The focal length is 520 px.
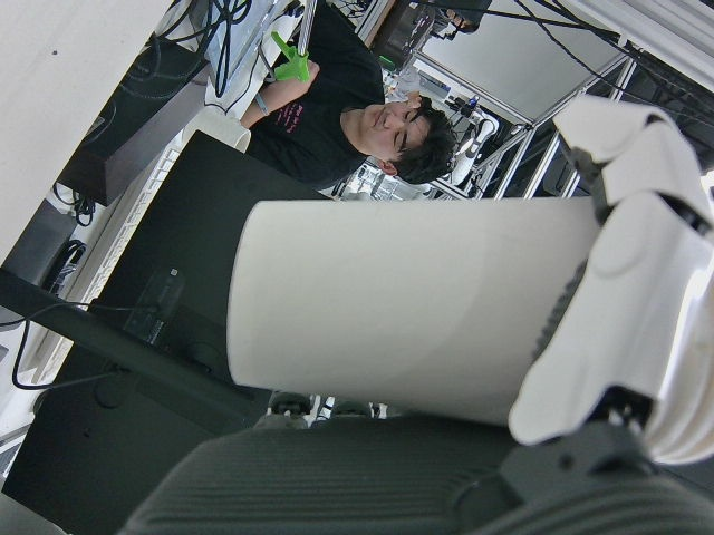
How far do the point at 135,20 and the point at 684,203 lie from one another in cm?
49.4

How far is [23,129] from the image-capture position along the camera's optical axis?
0.394 meters

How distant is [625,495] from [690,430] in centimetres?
3.9

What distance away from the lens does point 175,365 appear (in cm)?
56.9

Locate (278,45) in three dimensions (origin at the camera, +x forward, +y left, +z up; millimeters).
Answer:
(1081, 168, 474)

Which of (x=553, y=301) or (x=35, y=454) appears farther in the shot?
(x=35, y=454)

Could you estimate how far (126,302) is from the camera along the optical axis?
647 millimetres

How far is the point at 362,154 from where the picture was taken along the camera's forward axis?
4.548ft

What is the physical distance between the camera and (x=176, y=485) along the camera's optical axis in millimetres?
95

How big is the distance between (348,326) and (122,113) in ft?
1.828

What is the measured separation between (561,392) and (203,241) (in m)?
0.615

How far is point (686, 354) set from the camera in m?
0.096

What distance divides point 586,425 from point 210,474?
0.218ft

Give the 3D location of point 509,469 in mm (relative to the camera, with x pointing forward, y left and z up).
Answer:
(84, -24, -32)

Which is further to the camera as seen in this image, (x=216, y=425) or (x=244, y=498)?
(x=216, y=425)

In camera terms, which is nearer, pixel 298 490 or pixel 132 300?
pixel 298 490

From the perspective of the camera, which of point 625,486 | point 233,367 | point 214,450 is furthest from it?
point 233,367

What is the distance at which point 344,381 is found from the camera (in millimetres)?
125

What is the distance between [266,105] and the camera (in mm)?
1222

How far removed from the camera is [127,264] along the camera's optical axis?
0.650 metres

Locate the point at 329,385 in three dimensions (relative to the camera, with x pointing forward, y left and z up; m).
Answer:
(0.128, 0.007, -0.028)

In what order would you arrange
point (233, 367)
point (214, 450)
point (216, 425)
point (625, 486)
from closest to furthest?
1. point (625, 486)
2. point (214, 450)
3. point (233, 367)
4. point (216, 425)
